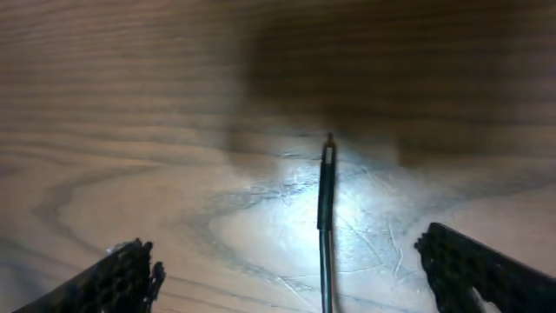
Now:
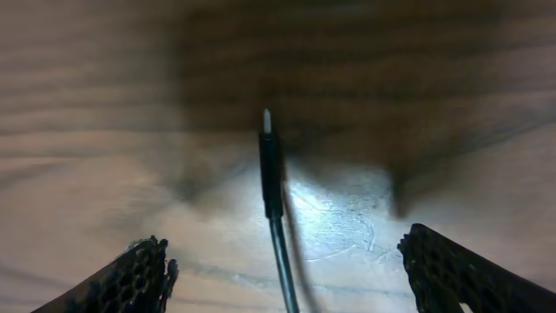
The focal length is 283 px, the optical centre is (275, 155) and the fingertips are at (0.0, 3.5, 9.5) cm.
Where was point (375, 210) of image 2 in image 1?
[404, 236]
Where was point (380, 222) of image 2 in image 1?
[407, 246]
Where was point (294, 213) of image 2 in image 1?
[336, 230]
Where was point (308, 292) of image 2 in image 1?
[338, 301]
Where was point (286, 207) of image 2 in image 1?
[331, 224]
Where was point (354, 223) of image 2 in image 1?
[384, 244]
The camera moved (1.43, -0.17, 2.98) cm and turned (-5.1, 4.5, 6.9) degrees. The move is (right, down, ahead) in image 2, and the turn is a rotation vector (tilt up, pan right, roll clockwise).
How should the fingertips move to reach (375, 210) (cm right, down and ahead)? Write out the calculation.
Match in image 1: (404, 236)
Lens distortion: small, but there's too little parallax to triangulate reliably
Depth: about 10.4 cm
Right of the camera = (x - centre x) * depth / focal length = (375 - 275) * 10.4 / 283 = 3.7 cm
Down from the camera = (y - centre y) * depth / focal length = (210 - 155) * 10.4 / 283 = 2.0 cm
Offset = (right, down, depth) - fingertips = (3.7, 2.0, 10.4) - (0.0, 3.5, 9.5) = (3.7, -1.5, 0.9) cm
Would closing now pinch that exact spot? maybe
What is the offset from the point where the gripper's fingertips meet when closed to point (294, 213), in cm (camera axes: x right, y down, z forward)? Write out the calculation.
Match in image 1: (336, 230)
Lens distortion: small
Corrected for the turn = (336, 230) rotated by (5.1, -4.5, -6.9) degrees = (319, 197)
Disparity in x = 319 - 294 = 25 px
Pixels from centre = 319 - 275 = 44 px
Depth = (focal length * move right - pixels from centre * move ahead) / disparity = (283 * 1.43 - 44 * 2.98) / 25 = (404.69 - 131.12) / 25 = 273.57 / 25 = 10.9 cm
Right of the camera = (x - centre x) * depth / focal length = (294 - 275) * 10.9 / 283 = 0.7 cm
Down from the camera = (y - centre y) * depth / focal length = (213 - 155) * 10.9 / 283 = 2.2 cm
Offset = (right, down, depth) - fingertips = (0.7, 2.2, 10.9) - (0.0, 3.5, 9.5) = (0.7, -1.3, 1.4) cm
Would closing now pinch that exact spot? no
